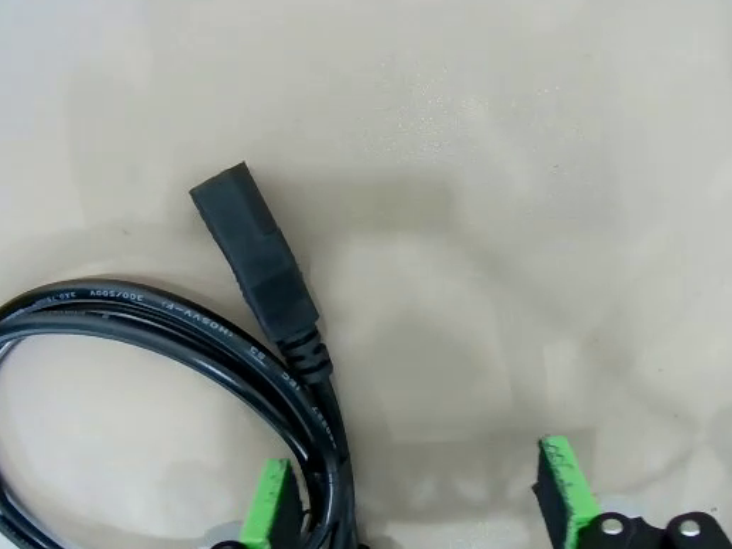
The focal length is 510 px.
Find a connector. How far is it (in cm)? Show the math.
Position in the image: (231, 207)
Endpoints: (232, 270), (285, 242)
Span in the image = sqrt((285 - 232)^2 + (270 - 242)^2) = 60 px
Physical span: about 1.4 cm
Depth = focal length * physical span / span in the image = 510 * 1.4 / 60 = 11.9 cm
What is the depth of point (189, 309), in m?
0.126
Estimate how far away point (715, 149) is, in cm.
13.9
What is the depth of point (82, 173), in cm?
12.0
